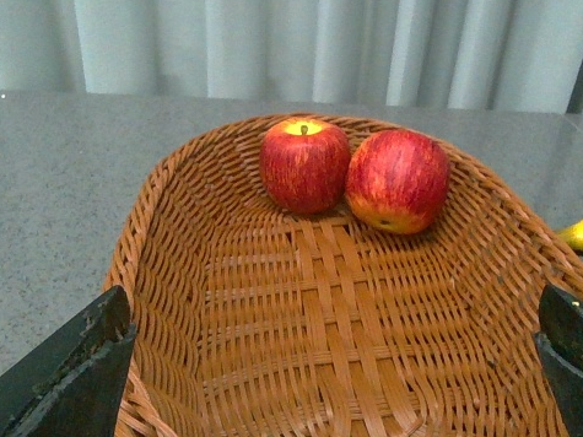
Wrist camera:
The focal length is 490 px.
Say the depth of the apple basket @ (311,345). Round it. That's 0.27 m.
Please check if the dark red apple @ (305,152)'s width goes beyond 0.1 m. No.
